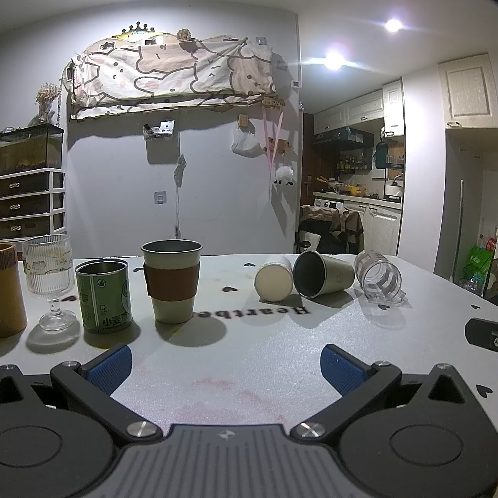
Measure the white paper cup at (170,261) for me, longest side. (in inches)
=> roughly 4.7 inches
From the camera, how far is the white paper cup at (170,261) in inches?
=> roughly 14.0 inches
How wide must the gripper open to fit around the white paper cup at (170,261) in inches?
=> roughly 2.7 inches
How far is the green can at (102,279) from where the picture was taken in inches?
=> roughly 13.1 inches
